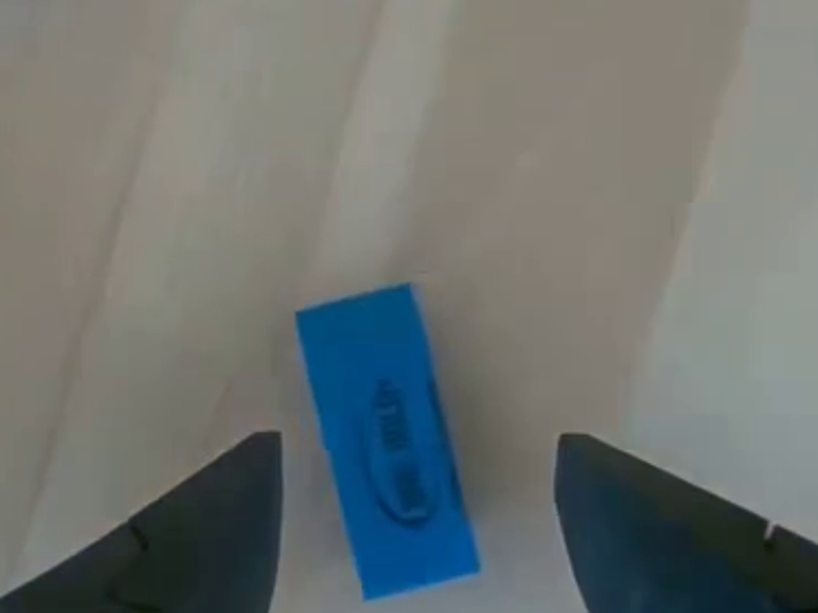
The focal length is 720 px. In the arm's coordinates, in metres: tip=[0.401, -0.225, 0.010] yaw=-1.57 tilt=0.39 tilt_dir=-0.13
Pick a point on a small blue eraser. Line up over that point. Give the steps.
Small blue eraser: pixel (389, 468)
Where the gripper would land: (395, 465)
Offset right in the picture ≈ -0.001 m
Offset up in the picture ≈ -0.001 m
Picture right, in the arm's axes = (cos(yaw), sin(yaw)) = (cos(-1.57), sin(-1.57)) = (0.001, -1.000)
Picture up, in the arm's axes = (-sin(yaw), cos(yaw)) = (1.000, 0.001)
Move = offset right × picture right + offset up × picture up = -0.001 × (0.001, -1.000) + (-0.001) × (1.000, 0.001) = (-0.001, 0.001) m
Goal = tip + move = (0.401, -0.225) + (-0.001, 0.001) = (0.400, -0.224) m
Distance to move = √((-0.001)² + 0.001²) = 0.001 m
Lined up to begin with (within 0.02 m)? 0.001 < 0.02, so yes
